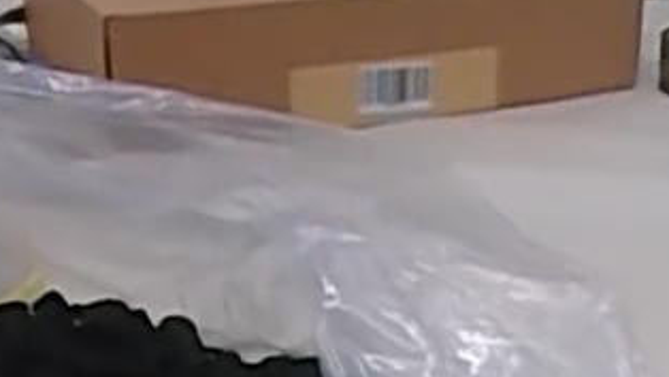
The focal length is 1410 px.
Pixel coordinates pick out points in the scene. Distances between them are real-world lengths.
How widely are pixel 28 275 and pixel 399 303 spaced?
21.5 centimetres

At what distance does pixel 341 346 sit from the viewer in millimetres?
379

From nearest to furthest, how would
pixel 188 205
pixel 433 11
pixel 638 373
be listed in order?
1. pixel 638 373
2. pixel 188 205
3. pixel 433 11

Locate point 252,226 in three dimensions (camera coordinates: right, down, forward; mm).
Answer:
(-26, 12, 457)

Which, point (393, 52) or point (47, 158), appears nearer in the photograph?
point (47, 158)

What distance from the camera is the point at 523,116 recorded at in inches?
34.65

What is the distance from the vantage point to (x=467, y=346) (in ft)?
1.182

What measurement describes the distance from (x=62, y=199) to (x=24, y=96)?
52 mm

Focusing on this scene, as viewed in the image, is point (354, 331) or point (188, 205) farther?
point (188, 205)

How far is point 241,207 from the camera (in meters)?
0.466

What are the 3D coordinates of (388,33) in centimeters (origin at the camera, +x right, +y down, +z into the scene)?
(3.3, -9.4, 85.2)

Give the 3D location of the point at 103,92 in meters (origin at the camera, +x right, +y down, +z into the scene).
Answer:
(-0.075, -0.031, 0.463)

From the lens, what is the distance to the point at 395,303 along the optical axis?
0.382m

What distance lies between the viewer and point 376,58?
858mm

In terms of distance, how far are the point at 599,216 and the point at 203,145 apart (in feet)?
0.929

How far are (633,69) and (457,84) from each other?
5.36 inches

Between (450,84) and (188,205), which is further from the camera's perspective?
(450,84)

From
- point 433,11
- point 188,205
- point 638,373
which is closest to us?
point 638,373

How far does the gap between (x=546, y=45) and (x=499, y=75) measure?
37 millimetres

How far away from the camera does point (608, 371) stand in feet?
1.131

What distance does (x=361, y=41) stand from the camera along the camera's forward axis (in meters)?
0.847

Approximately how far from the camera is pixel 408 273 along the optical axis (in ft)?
1.301
